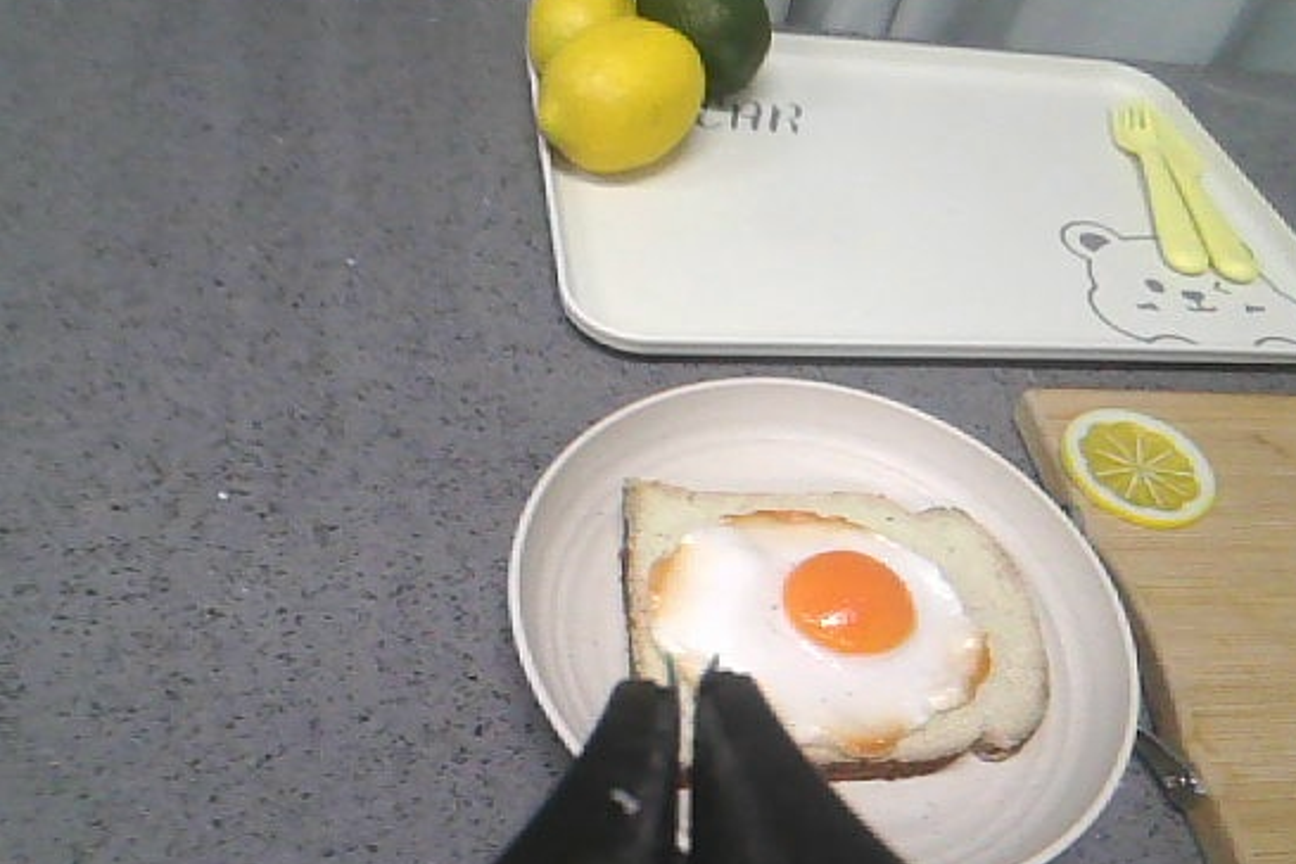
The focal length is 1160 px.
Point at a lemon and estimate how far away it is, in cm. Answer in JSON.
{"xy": [1133, 461], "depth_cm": 44.3}
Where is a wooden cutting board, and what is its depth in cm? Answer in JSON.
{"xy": [1285, 615], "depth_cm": 40.7}
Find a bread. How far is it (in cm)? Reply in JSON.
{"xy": [1000, 718], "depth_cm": 35.5}
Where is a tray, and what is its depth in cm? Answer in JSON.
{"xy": [900, 200], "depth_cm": 57.5}
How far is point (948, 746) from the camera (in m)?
0.34
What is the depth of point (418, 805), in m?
0.32
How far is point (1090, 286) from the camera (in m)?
0.55
